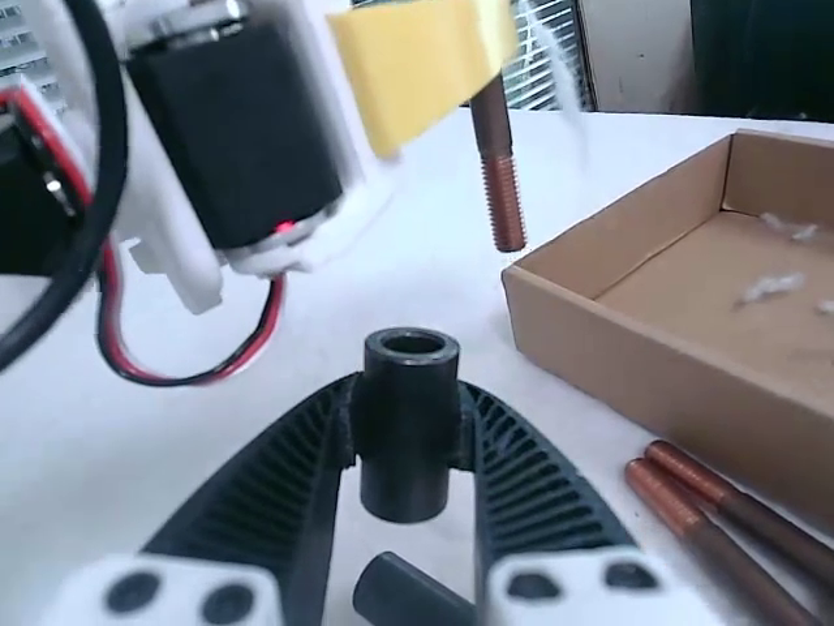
A gripper closing on the black sleeve needs an opening of about 2.2 cm.
A ruler laid along the black sleeve would read about 4.0 cm.
The depth of the black sleeve is 11.4 cm.
